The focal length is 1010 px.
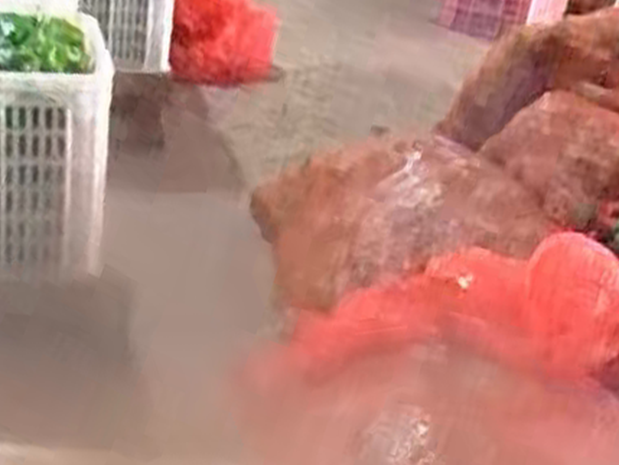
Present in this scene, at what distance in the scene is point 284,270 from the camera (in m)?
1.663

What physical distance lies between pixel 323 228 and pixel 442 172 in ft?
0.710

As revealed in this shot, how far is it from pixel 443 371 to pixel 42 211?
0.548 metres

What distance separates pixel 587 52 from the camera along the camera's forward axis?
1861 millimetres

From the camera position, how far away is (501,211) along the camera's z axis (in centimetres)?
162.0

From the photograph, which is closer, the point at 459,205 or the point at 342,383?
the point at 342,383

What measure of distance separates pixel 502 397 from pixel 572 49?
98.4cm

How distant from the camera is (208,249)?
5.593ft

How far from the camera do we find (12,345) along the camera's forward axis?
1324mm

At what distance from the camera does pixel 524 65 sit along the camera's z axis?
208.6cm

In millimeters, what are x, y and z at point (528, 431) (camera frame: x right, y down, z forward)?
(239, 218, 1110)

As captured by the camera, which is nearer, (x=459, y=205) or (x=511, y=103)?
(x=459, y=205)

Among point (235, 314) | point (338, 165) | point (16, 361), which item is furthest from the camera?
point (338, 165)

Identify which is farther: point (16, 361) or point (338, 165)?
point (338, 165)

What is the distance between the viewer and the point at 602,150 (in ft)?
6.061

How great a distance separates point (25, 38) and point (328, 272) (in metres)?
0.576

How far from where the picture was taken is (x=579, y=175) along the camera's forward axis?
190.0 cm

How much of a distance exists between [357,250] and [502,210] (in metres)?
0.256

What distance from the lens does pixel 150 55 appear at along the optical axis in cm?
209.5

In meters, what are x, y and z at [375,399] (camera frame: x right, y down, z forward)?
(0.080, 0.201, 1.212)

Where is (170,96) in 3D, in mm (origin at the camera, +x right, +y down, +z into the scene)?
(-313, -305, 2280)

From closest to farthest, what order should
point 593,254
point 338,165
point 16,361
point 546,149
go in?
point 593,254
point 16,361
point 338,165
point 546,149

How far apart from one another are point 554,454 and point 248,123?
4.427ft
